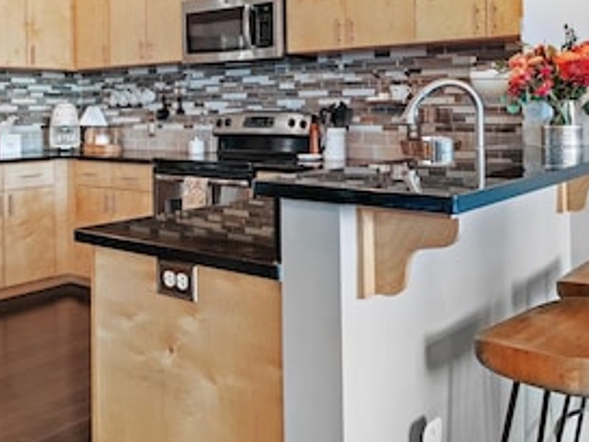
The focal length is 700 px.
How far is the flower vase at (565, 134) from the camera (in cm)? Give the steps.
Edges: (563, 101), (563, 167)
Actual span: about 20.4 cm
Span in the image = 167 - 101 = 66 px
Distance from the camera = focal length * actual span / span in the image = 700 * 20.4 / 66 = 216.4 cm
